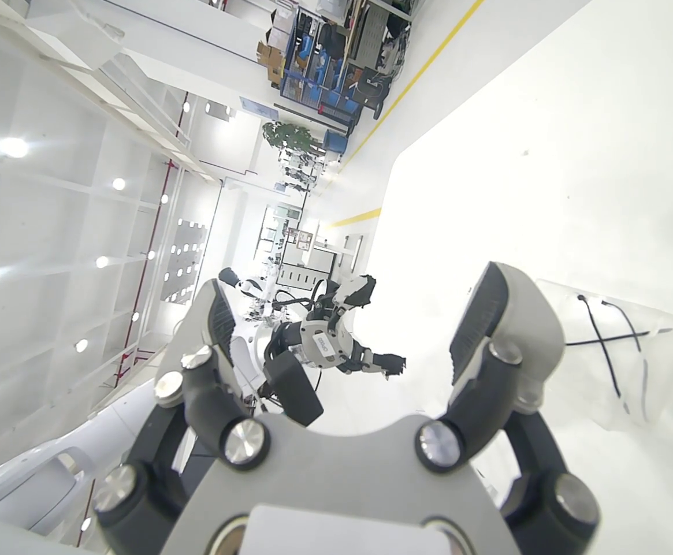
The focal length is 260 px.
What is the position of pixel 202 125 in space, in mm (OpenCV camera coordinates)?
(-3296, -3795, 6236)

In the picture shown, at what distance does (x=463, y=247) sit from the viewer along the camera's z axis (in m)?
0.423

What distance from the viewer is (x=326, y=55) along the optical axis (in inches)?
153.99

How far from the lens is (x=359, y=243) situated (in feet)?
10.627

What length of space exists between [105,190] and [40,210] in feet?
3.924

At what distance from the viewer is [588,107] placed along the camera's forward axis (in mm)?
265

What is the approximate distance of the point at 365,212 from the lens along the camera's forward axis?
327.2 cm

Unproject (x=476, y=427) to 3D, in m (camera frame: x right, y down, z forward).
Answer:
(0.034, 0.036, 0.063)

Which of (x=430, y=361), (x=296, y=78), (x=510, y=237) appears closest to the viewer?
(x=510, y=237)

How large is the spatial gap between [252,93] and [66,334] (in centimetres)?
556.4

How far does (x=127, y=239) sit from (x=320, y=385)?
5437mm

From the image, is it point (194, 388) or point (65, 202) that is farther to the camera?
point (65, 202)

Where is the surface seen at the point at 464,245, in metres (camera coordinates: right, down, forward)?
(0.217, -0.056, 0.421)

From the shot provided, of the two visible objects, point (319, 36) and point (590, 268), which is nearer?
point (590, 268)

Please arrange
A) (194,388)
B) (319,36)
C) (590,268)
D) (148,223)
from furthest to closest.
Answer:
(148,223)
(319,36)
(590,268)
(194,388)

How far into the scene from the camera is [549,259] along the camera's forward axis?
280 millimetres

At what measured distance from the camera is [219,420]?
0.229ft

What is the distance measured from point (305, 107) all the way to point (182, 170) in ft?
12.951

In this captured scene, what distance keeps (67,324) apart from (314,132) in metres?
6.004

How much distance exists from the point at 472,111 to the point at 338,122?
519.5 cm

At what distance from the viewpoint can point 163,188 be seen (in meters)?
6.602

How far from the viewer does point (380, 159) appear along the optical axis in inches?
124.04
